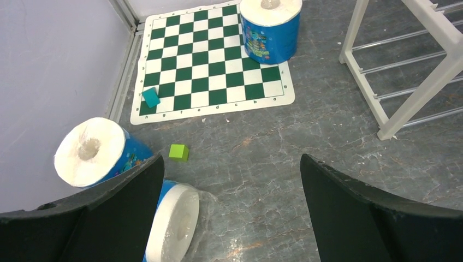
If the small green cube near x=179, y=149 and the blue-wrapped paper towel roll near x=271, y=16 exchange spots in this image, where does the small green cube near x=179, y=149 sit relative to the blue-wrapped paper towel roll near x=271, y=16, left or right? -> Right
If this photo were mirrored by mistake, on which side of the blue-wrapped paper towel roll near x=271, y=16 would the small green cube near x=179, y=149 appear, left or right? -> Right
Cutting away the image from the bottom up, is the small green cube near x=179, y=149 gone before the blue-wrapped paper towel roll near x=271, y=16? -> Yes
